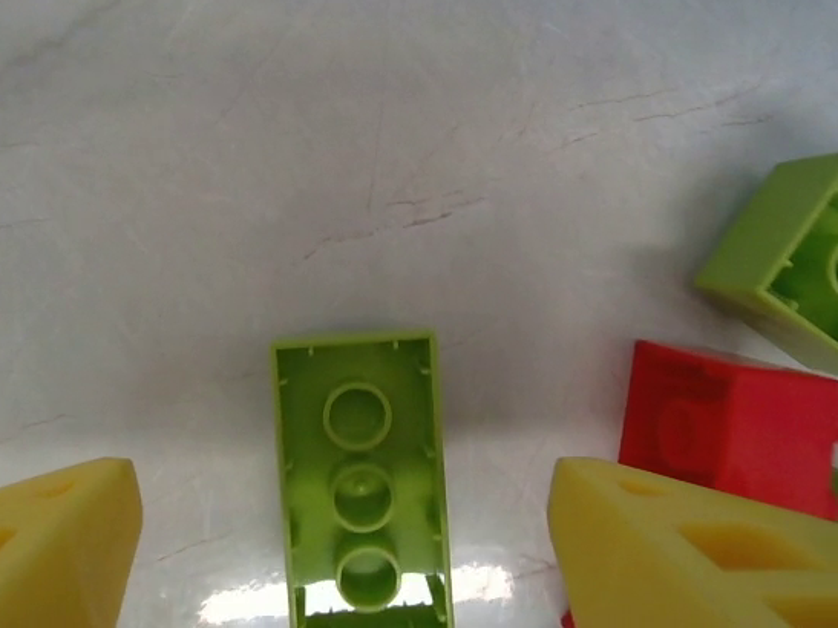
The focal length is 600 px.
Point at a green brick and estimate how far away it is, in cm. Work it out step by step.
Pixel: (359, 444)
Edge pixels: (281, 488), (443, 477)
Size in the image = sqrt((443 - 281)^2 + (488 - 477)^2) = 162 px
Real size ≈ 3.1 cm
Distance = focal length * real size / size in the image = 600 * 3.1 / 162 = 11.5 cm
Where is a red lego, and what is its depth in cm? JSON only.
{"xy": [743, 428], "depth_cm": 9.9}
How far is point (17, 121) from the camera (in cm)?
12.3
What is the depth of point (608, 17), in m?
0.127
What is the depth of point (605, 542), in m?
0.076
